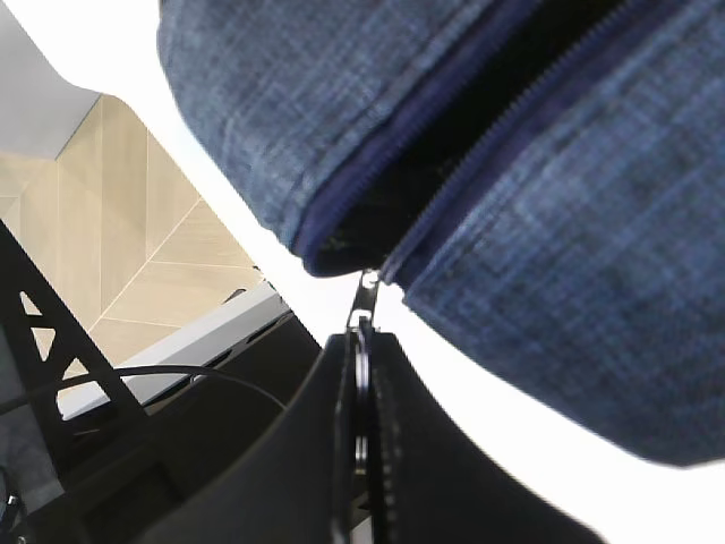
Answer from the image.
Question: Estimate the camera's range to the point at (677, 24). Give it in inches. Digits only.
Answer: 3.1

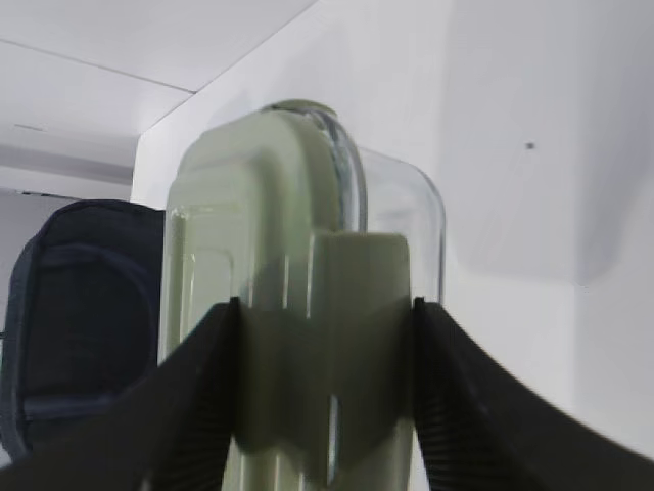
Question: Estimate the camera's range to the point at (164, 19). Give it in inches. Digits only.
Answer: 21.5

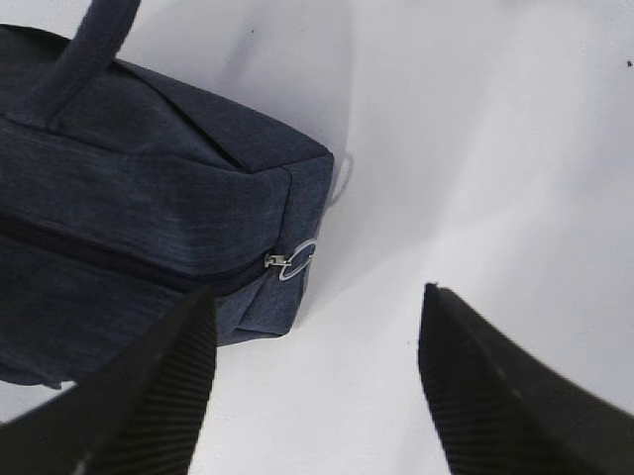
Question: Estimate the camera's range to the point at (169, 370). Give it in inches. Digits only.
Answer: 3.5

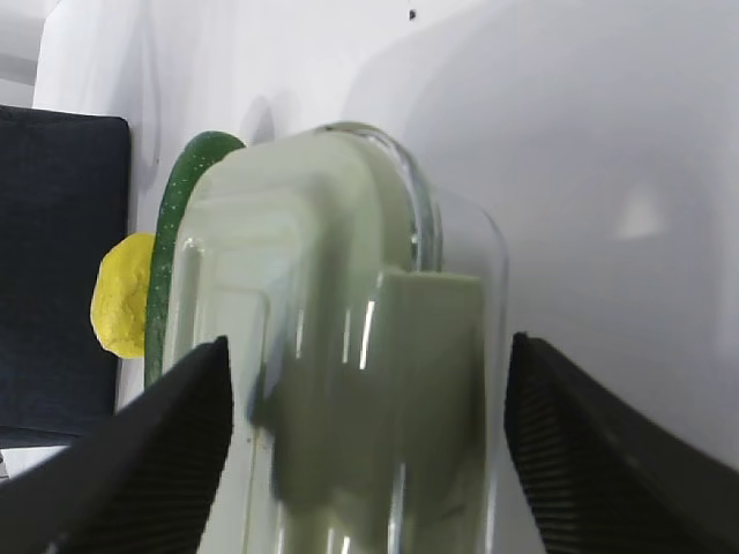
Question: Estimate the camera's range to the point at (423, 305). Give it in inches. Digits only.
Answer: 4.1

